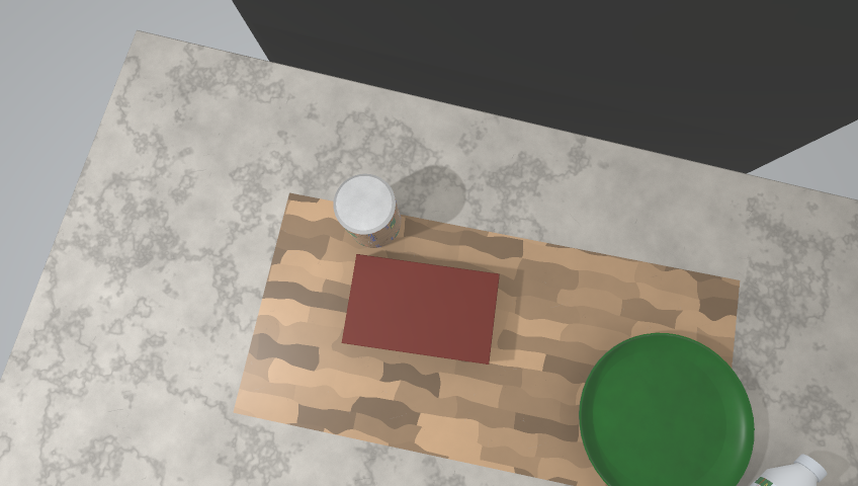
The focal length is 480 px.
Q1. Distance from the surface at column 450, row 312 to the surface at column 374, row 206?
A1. 167 millimeters

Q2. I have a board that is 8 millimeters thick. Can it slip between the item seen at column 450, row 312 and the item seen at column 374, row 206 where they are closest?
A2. yes

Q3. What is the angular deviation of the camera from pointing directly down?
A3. 10°

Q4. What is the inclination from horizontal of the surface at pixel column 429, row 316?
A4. 0°

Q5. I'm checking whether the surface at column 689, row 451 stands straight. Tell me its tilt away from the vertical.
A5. 90°

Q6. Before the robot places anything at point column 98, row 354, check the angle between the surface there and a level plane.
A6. 0°

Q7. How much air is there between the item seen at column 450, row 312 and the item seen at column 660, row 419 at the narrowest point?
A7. 125 millimeters

